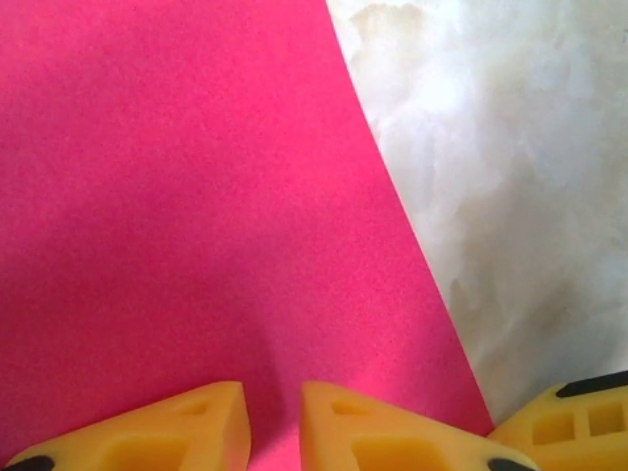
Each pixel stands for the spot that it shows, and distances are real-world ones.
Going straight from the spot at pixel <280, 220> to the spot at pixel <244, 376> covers 0.028 m.
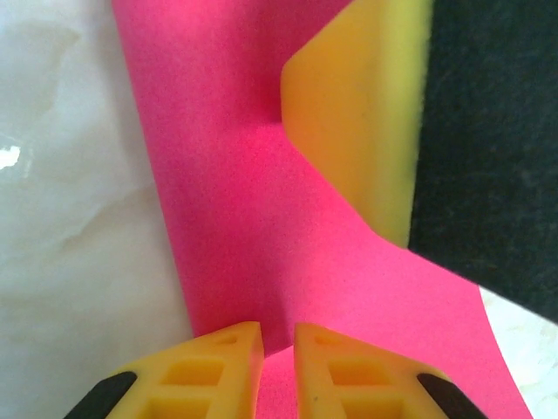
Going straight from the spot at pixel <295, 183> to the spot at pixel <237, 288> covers 0.030 m.
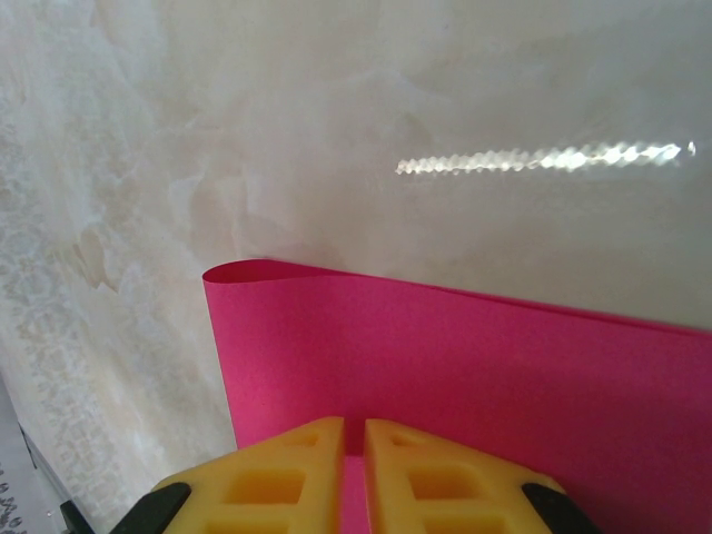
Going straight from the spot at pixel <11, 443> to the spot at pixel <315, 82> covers 0.741 m.
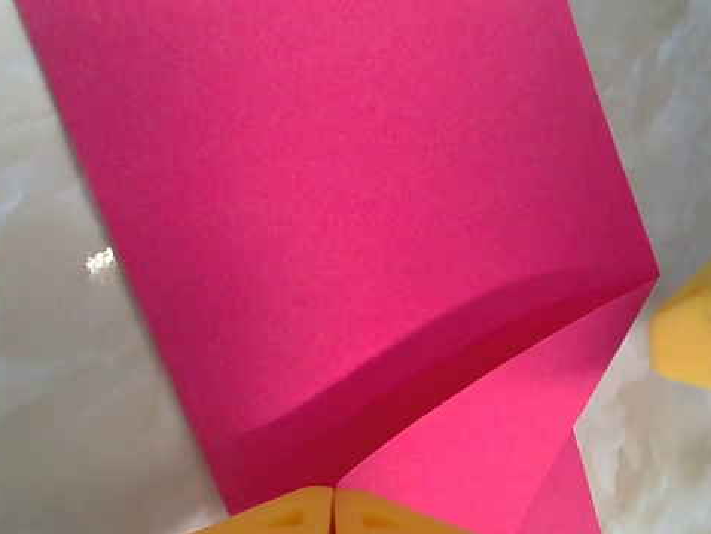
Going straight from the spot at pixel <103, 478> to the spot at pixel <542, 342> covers 0.109 m.
